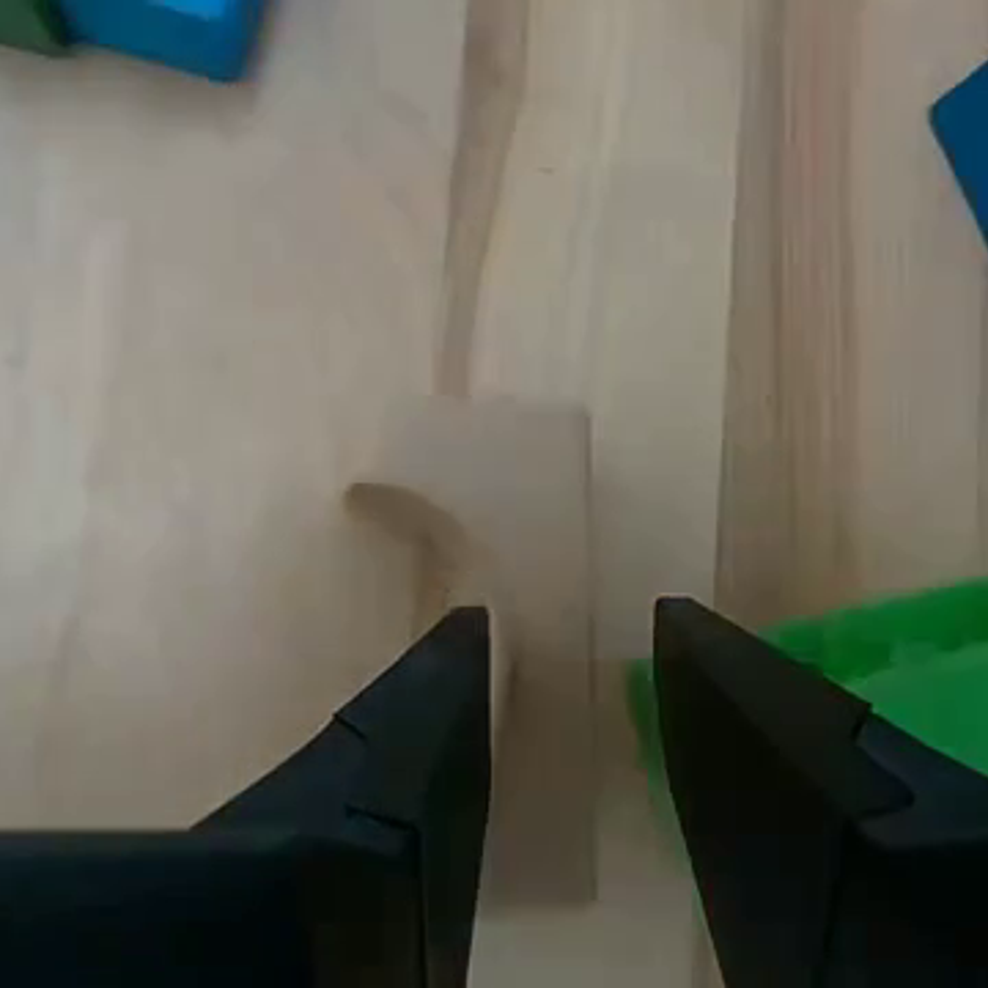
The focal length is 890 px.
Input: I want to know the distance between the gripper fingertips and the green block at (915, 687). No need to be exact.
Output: 44 millimetres
